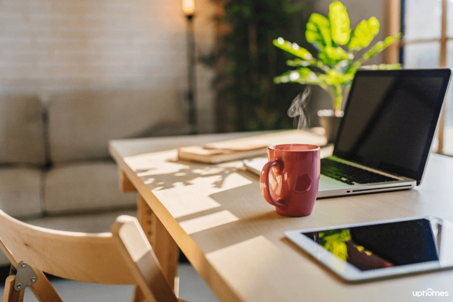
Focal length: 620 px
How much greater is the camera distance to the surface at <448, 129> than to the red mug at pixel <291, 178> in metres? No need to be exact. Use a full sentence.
The distance from the camera to the surface at <448, 129> exceeds that to the red mug at pixel <291, 178> by 1.1 m.
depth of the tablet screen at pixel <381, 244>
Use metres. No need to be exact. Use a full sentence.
The range from the camera to the tablet screen at pixel <381, 244> is 0.8 m.
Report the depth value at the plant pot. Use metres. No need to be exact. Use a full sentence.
The distance between the lens and the plant pot is 1.5 m.
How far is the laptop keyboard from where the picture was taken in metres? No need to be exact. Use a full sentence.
The range from the camera to the laptop keyboard is 1.1 m.
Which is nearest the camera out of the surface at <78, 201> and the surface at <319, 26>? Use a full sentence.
In the depth comparison of the surface at <78, 201> and the surface at <319, 26>, the closer one is the surface at <319, 26>.
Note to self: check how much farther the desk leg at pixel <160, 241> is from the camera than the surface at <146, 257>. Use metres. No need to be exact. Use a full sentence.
From the camera, the desk leg at pixel <160, 241> is more distant than the surface at <146, 257> by 0.7 m.
